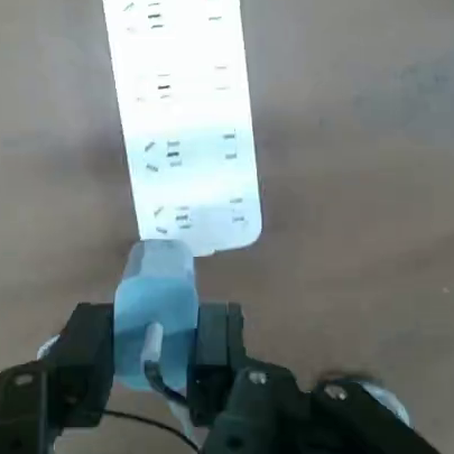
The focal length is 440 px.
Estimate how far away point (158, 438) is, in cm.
33.9
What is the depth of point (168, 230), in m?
0.281
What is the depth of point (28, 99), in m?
0.282
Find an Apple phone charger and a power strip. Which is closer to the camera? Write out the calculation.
Apple phone charger: at (153, 311), depth ≈ 13.2 cm
Power strip: at (174, 85), depth ≈ 26.4 cm
Comparison: 13.2 < 26.4
Closer: Apple phone charger
